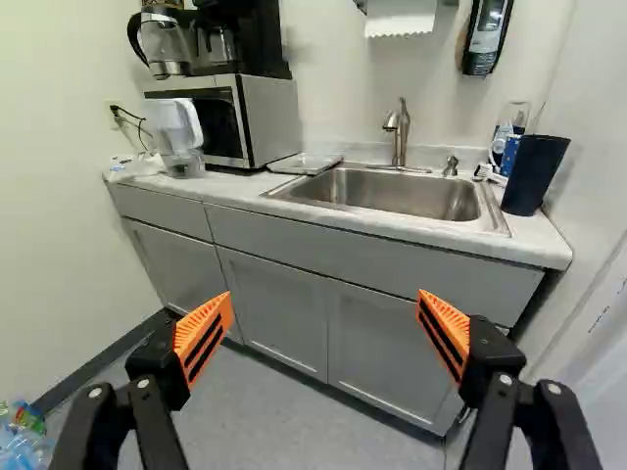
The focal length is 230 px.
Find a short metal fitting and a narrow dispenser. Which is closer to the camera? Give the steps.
Short metal fitting: pixel (451, 166), depth ≈ 82.0 cm
Narrow dispenser: pixel (487, 33), depth ≈ 64.2 cm
Comparison: 64.2 < 82.0
Closer to the camera: narrow dispenser
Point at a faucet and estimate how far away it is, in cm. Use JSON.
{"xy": [399, 137], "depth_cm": 82.7}
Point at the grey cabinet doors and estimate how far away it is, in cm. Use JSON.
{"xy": [276, 308], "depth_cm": 82.8}
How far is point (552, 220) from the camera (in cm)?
51.1
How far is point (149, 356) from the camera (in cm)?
10.7
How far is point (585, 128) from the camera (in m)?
0.46
